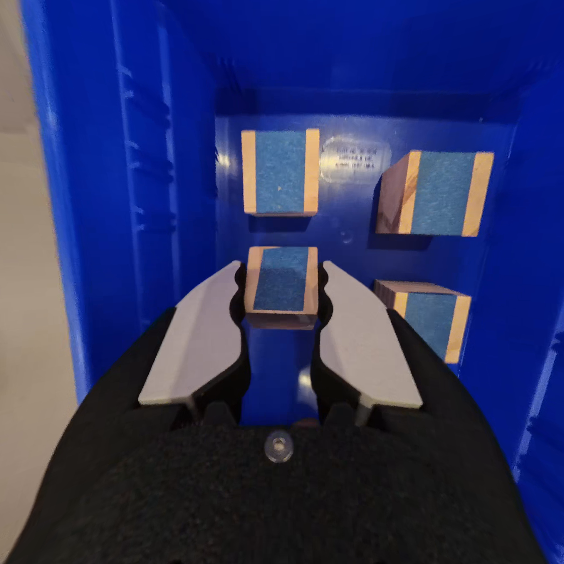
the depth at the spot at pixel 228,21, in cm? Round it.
That's 10 centimetres.

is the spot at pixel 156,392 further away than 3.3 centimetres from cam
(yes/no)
yes

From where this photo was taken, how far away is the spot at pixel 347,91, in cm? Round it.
Looks like 14 centimetres.

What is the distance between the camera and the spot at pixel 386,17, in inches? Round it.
Approximately 4 inches.

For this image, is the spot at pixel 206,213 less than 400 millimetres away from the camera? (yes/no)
yes

